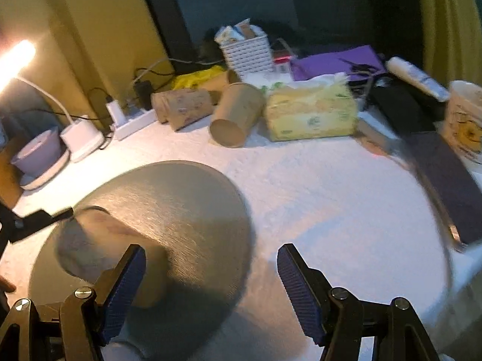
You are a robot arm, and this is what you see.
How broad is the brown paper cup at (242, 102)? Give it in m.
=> 0.057m.
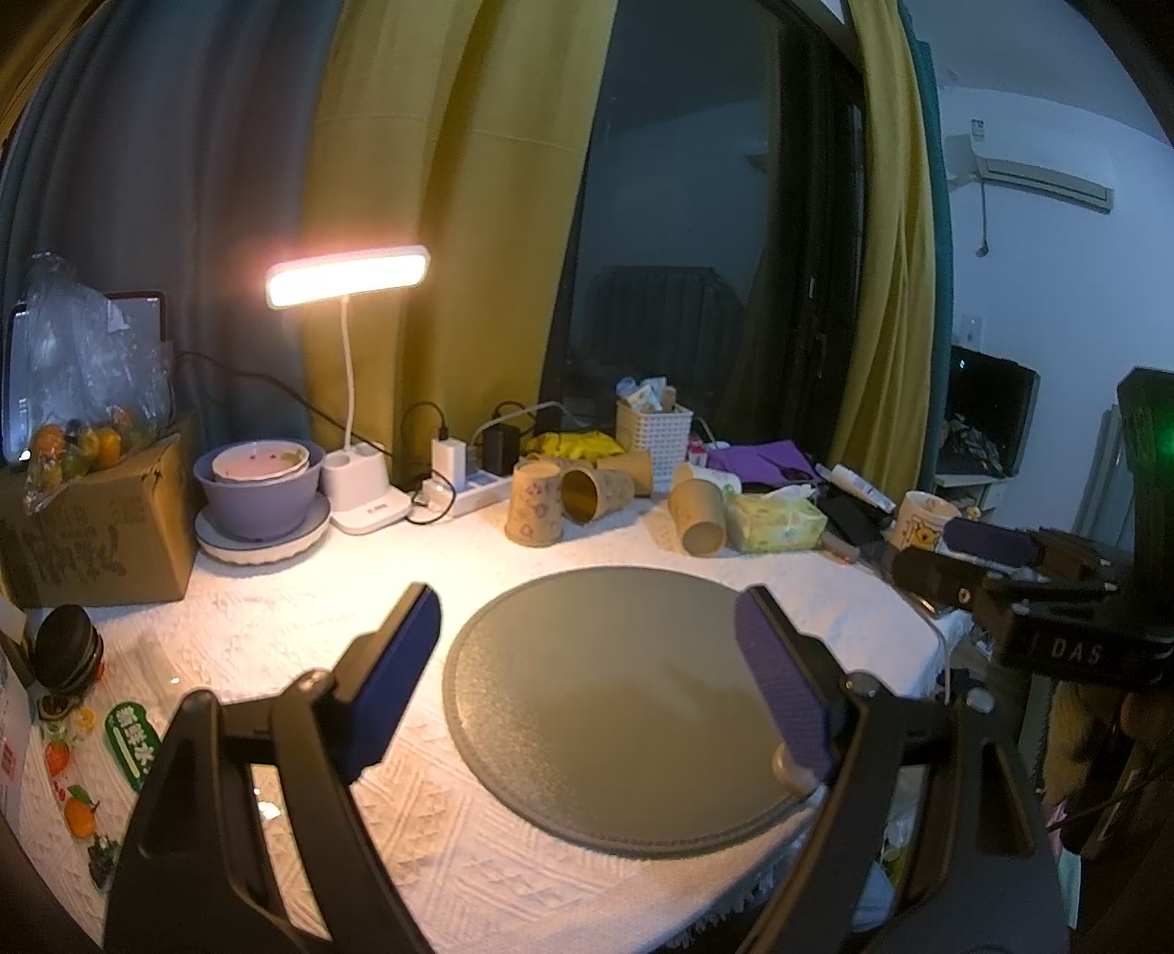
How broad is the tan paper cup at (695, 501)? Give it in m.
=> 0.061m.
